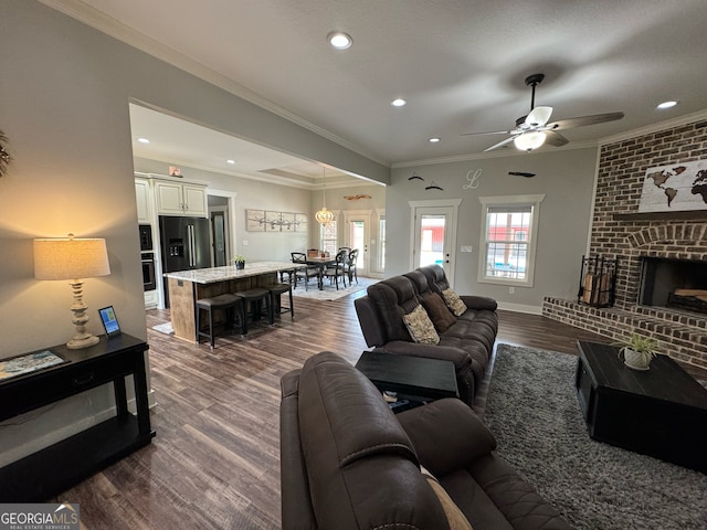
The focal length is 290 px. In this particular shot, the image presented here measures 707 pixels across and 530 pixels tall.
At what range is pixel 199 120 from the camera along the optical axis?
2.68 meters

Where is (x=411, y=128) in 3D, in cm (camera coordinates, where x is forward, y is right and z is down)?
(421, 83, -195)

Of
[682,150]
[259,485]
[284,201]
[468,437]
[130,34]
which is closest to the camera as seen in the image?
[468,437]

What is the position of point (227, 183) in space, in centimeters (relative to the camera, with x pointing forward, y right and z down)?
(675, -290, -186)

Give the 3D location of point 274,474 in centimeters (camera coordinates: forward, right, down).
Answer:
(186, -50, 132)

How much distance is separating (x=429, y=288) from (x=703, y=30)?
293 cm

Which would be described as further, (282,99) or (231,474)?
(282,99)

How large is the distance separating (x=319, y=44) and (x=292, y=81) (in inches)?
25.5

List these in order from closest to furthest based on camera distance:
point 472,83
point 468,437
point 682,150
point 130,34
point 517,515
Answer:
point 517,515 → point 468,437 → point 130,34 → point 472,83 → point 682,150

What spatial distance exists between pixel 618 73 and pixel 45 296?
4915 millimetres

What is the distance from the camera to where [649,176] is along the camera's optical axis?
4.08m

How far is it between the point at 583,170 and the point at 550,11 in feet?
12.4

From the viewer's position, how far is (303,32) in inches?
86.0

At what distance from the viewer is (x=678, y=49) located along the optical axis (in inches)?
91.5

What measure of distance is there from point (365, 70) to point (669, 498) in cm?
368

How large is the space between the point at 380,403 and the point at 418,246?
5.63 metres

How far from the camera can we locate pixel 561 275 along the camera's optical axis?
16.8ft

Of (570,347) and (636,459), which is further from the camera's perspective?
(570,347)

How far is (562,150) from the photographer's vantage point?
491 centimetres

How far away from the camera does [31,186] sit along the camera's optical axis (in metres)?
1.84

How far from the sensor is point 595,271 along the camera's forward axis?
4645 mm

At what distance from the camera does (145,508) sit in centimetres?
163

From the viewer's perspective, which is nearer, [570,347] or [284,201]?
[570,347]
